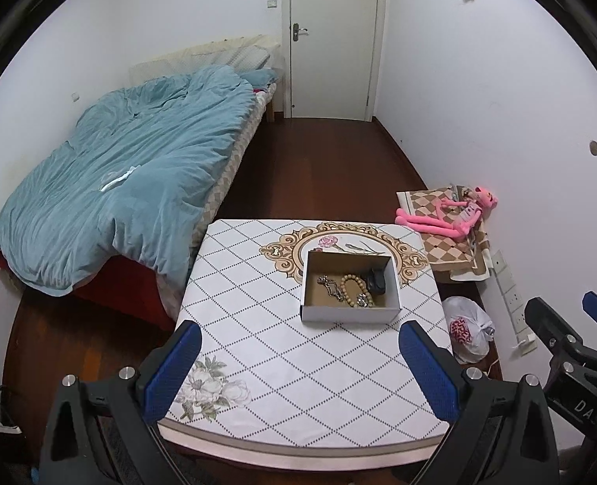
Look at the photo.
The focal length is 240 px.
depth at the shallow cardboard box:
40 centimeters
the spot at pixel <130, 213> → the spot at pixel <361, 403> length:
59 centimeters
d(the spot at pixel <160, 182>, the spot at pixel <130, 286>):
30 centimeters
the diamond-pattern cloth at <258, 299> depth from viewpoint:
47 centimeters
